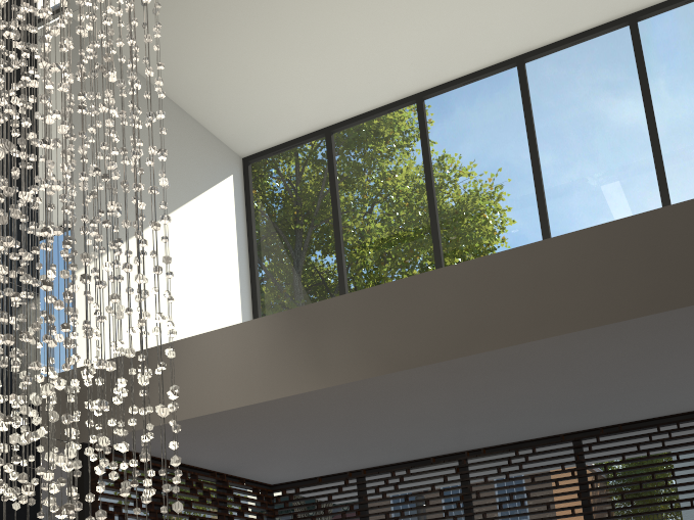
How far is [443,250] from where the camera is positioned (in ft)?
24.1

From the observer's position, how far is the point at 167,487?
3.35m

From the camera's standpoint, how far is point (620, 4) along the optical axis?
7.21 metres

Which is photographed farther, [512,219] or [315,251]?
[315,251]

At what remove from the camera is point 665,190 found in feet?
22.0

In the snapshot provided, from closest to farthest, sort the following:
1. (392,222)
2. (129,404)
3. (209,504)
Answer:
(129,404) < (209,504) < (392,222)

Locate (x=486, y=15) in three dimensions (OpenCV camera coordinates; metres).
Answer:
(1.03, -1.78, 7.16)

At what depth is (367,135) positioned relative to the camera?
807 centimetres

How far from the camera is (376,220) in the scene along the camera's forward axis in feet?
25.4

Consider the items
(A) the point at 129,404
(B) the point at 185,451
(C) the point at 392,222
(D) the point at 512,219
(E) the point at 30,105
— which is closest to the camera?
(E) the point at 30,105

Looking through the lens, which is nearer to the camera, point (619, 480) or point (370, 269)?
point (619, 480)

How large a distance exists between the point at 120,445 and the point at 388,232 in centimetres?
439

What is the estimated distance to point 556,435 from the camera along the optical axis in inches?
249

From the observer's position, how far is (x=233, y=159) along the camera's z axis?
8.42 metres

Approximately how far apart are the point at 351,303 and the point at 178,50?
320cm

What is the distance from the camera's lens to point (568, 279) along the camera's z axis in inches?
171

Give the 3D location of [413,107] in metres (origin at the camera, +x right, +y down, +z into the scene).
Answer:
(0.56, -1.26, 7.95)

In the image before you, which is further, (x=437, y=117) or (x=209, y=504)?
(x=437, y=117)

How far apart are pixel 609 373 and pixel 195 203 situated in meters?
3.93

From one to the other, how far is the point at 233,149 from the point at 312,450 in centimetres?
339

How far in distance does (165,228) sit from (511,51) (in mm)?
3103

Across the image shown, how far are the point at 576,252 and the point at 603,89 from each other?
322 cm

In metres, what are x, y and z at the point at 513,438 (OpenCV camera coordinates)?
(1.21, 1.29, 6.34)
